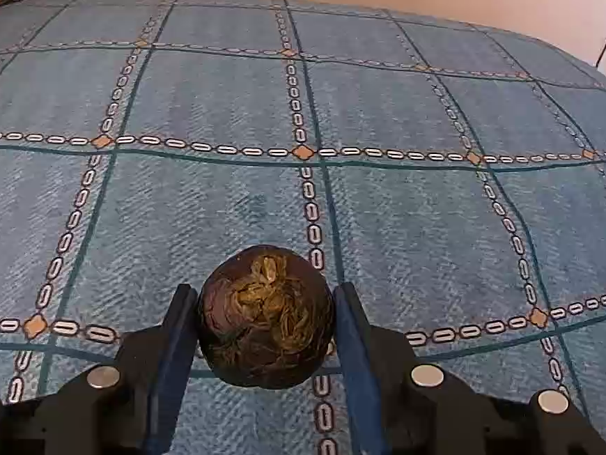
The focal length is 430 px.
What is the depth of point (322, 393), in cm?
16.2
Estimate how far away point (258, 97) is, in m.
0.305
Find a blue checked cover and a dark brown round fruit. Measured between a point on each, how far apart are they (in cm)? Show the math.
Blue checked cover: pixel (199, 171), depth: about 24.5 cm
Dark brown round fruit: pixel (265, 326), depth: about 10.4 cm
Offset across the image: about 5.8 cm
Depth offset = 24.5 - 10.4 = 14.1 cm
Total distance = sqrt(offset across the image^2 + depth offset^2) = sqrt(5.8^2 + 14.1^2) = 15.2 cm
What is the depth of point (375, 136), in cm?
28.4
